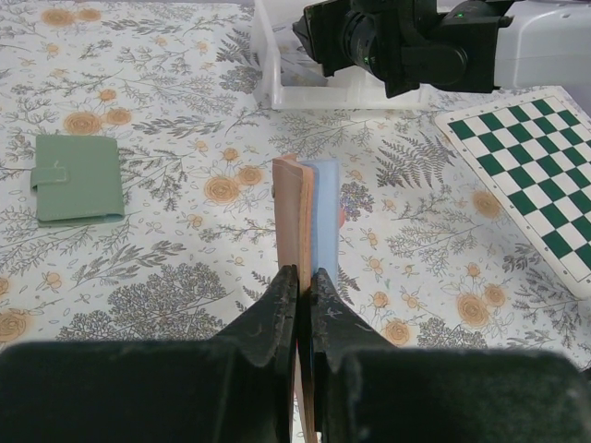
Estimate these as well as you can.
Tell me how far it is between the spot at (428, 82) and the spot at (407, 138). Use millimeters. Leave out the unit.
251
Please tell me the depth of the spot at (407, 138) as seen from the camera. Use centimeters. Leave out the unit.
58.7
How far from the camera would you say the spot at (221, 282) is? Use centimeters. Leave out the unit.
40.9
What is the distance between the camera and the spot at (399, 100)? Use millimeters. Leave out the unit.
588
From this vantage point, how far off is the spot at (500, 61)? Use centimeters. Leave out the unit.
30.9
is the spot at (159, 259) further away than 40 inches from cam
no
